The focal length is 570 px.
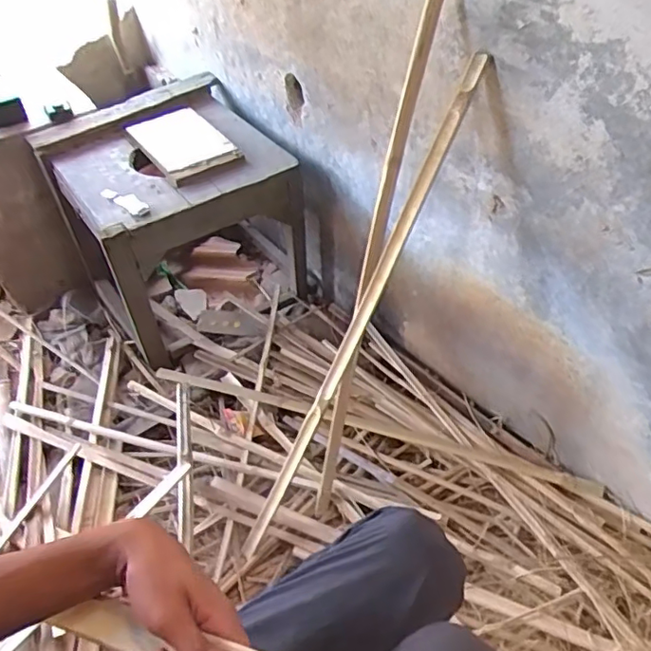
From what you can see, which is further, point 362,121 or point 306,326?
point 306,326

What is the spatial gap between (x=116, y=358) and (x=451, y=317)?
2.340ft

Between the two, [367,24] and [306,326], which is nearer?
[367,24]

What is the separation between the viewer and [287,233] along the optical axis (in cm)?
157.3

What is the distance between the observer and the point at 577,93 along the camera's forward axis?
2.201 feet

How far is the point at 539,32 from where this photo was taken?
673mm

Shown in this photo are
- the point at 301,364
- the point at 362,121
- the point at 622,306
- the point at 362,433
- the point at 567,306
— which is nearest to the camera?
the point at 622,306

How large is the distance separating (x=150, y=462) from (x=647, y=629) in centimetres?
88.3

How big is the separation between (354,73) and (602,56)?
1.432 ft

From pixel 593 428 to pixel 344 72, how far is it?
0.726 metres

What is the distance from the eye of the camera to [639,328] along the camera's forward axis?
0.768m

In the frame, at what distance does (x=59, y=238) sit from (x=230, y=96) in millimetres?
497

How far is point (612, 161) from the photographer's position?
67.9cm

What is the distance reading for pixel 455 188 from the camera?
913 millimetres

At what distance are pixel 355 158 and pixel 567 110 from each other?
452mm

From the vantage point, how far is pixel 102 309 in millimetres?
1411

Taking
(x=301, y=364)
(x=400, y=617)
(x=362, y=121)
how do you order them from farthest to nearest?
1. (x=301, y=364)
2. (x=362, y=121)
3. (x=400, y=617)

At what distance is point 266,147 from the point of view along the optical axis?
121.0cm

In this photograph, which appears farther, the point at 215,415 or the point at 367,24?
the point at 215,415

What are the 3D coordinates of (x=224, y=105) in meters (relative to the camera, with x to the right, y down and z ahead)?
(-0.223, -0.484, 1.267)

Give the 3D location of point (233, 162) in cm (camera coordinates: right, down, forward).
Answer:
(-18.2, -32.4, 114.3)

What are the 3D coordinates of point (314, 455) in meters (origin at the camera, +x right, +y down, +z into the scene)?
(-0.021, 0.255, 1.122)

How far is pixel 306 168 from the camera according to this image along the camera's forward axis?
116.2 cm
